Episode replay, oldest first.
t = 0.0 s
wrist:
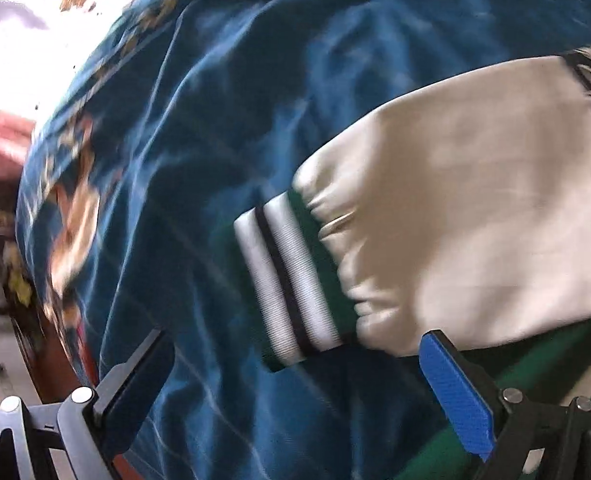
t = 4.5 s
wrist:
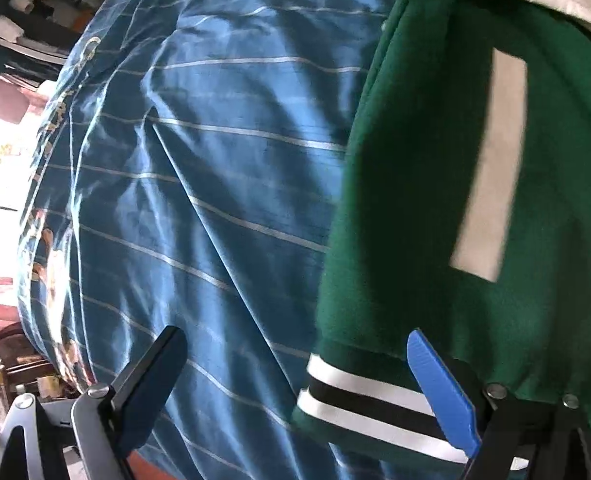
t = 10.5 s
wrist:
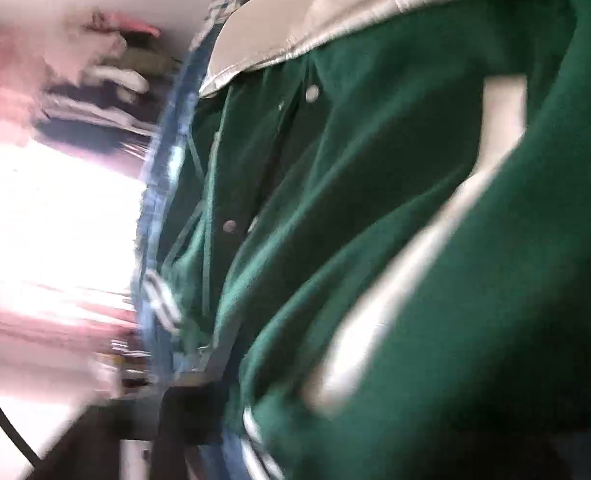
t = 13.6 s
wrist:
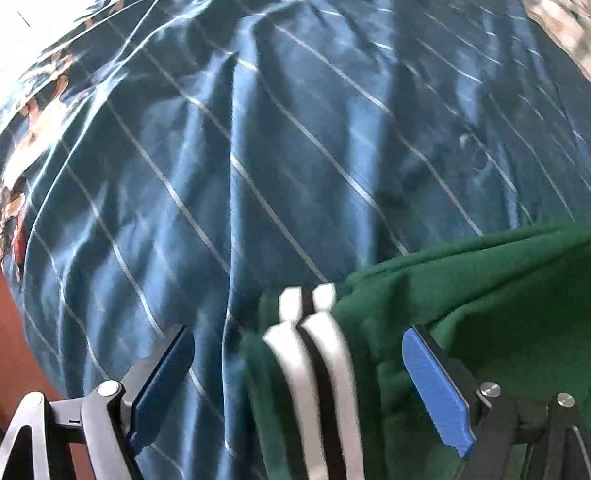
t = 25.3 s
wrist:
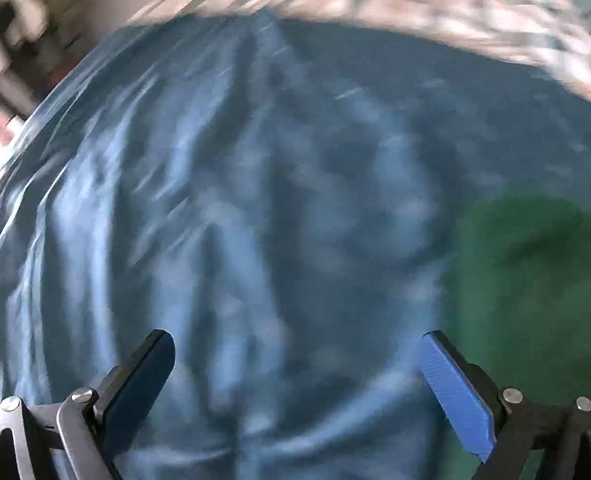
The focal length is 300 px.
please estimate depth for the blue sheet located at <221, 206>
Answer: approximately 25.7 cm
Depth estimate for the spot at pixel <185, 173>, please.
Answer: approximately 28.0 cm
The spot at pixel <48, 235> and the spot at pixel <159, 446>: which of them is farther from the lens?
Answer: the spot at pixel <48, 235>
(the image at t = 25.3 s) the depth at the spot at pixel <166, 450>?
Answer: approximately 17.4 cm
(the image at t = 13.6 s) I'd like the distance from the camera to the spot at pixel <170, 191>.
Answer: approximately 21.9 cm
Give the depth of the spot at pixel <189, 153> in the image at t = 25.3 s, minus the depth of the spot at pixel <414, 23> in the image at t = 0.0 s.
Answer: 12.5 cm
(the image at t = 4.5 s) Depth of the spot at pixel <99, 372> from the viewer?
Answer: approximately 23.7 cm
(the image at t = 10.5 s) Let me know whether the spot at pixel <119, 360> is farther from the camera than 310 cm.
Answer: no
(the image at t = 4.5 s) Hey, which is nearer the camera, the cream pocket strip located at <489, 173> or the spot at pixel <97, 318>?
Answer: the cream pocket strip located at <489, 173>
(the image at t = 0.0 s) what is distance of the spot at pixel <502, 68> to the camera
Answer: approximately 11.6 cm
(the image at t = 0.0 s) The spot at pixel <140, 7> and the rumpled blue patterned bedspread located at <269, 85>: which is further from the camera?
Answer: the spot at pixel <140, 7>
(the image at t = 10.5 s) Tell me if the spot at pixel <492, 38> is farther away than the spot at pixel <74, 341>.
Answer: no
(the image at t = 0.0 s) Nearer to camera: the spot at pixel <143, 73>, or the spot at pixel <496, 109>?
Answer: the spot at pixel <496, 109>
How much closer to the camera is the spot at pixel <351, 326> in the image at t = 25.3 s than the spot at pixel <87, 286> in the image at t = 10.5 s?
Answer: 141.9 cm
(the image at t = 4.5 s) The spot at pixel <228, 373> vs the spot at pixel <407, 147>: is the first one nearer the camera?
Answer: no
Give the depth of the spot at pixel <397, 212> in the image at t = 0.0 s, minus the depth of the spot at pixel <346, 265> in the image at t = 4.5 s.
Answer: -3.2 cm
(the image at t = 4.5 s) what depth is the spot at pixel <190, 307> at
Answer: approximately 20.8 cm
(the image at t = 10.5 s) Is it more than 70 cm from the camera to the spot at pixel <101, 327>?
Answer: yes
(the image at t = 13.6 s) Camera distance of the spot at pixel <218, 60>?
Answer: approximately 24.9 cm
